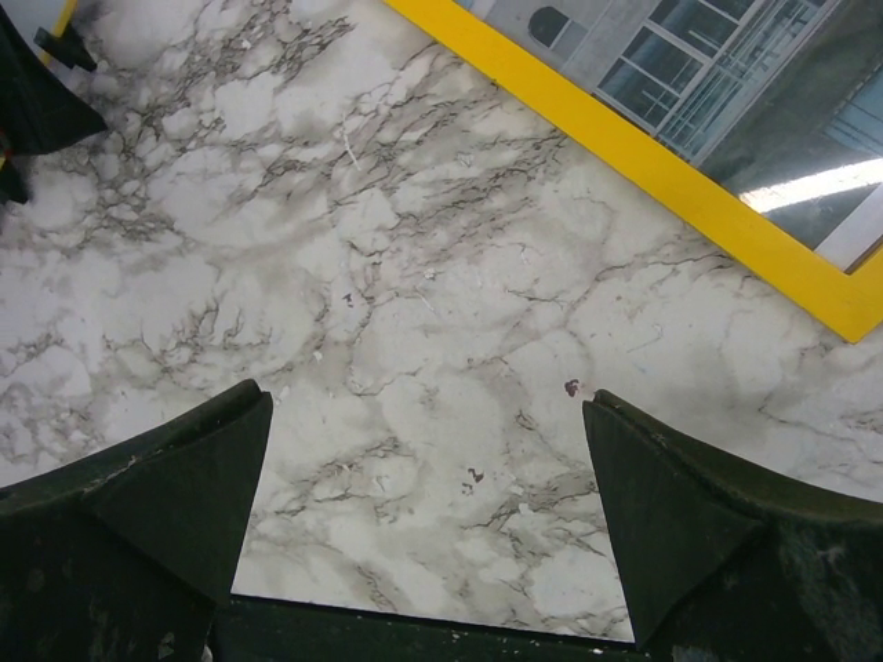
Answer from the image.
**Which way, and how far, should the hand shift sideways to be centered on the yellow strip at (x=847, y=302)? Don't use digits.**
right by one hundred seventy millimetres

**How far does the arm still need to advance before the fingertips are even with the yellow strip at (x=847, y=302)? Don't use digits.**
sixty-eight millimetres

